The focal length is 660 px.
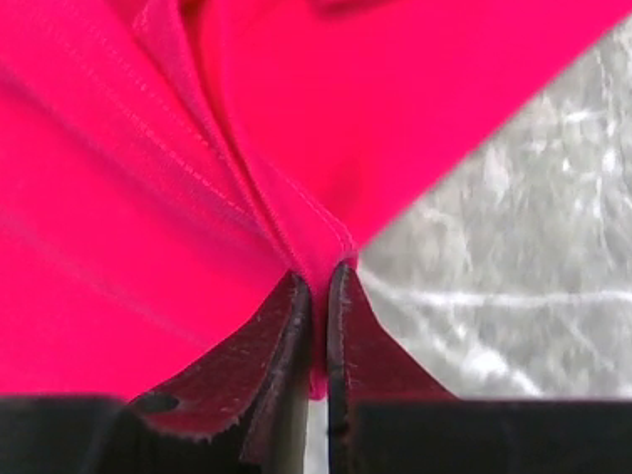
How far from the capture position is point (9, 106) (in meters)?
0.22

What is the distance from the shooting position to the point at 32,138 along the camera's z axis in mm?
219

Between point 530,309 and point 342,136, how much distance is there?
0.11 metres

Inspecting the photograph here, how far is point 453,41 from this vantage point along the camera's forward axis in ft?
0.78

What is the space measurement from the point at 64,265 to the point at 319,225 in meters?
0.11

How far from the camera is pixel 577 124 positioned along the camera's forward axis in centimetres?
25.7

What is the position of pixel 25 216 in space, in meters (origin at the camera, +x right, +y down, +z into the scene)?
(-0.097, -0.007, 0.224)

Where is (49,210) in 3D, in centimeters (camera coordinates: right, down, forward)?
(-8.9, -0.9, 22.3)

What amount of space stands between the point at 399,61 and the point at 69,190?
124 mm

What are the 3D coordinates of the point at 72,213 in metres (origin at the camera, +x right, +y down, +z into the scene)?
(-0.081, -0.008, 0.224)

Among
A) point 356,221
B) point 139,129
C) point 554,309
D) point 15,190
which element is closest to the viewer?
point 139,129

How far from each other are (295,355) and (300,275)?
0.147 feet

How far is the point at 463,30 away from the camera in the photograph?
239 millimetres

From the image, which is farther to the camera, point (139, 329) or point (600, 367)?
point (600, 367)

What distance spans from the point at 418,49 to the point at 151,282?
12.6cm

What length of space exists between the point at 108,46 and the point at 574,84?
0.571 ft

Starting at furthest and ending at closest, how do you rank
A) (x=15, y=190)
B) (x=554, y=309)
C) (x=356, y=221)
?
(x=554, y=309), (x=356, y=221), (x=15, y=190)

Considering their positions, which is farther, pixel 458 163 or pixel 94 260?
pixel 458 163

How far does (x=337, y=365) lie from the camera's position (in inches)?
3.58

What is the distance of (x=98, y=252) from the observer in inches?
8.90

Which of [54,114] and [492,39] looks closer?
[54,114]

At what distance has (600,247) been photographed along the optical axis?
0.27m

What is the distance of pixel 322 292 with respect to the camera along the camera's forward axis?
130 millimetres
